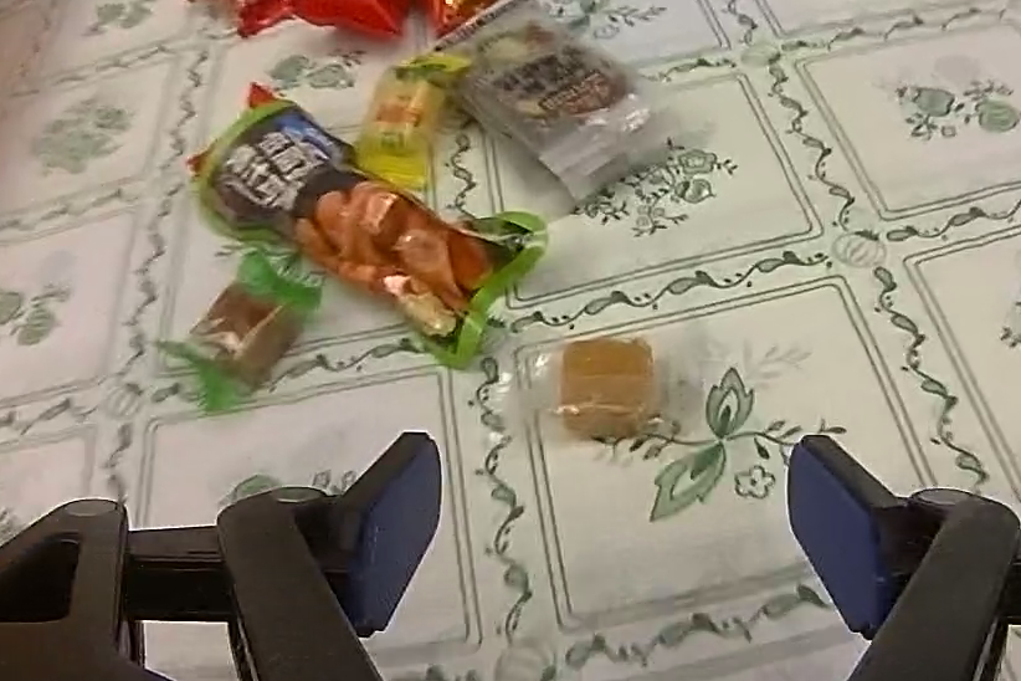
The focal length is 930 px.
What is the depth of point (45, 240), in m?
0.271
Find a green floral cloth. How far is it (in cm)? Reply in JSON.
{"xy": [922, 231], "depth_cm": 23.4}
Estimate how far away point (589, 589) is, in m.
0.179
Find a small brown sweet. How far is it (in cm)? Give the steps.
Position in the image: (604, 372)
Edges: (604, 439), (611, 338)
Apparent size = sqrt((611 - 604)**2 + (439 - 338)**2) = 101 px
True size ~ 2.3 cm
Depth = focal length * true size / apparent size = 930 * 2.3 / 101 = 21.2 cm
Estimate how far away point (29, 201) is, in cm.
28.6
